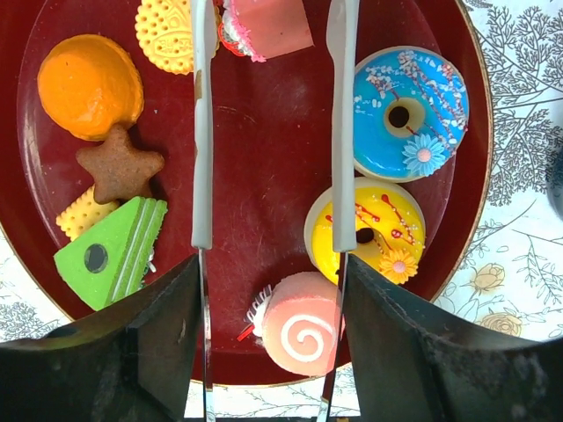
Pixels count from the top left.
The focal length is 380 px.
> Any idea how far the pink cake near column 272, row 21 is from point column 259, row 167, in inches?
Roughly 3 inches
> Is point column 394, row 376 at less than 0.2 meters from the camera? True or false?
True
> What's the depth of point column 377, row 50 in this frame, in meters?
Roughly 0.21 meters
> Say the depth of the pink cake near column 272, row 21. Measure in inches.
Roughly 7 inches
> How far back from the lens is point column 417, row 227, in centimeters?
Roughly 21 centimeters
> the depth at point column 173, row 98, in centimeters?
Roughly 23 centimeters
